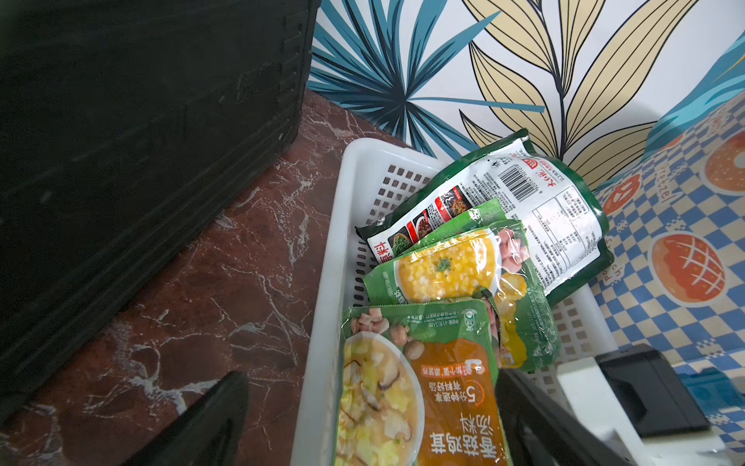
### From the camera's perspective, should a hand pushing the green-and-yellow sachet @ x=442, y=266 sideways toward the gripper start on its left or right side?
right

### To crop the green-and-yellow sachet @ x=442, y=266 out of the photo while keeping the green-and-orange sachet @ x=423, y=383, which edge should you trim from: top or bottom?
top

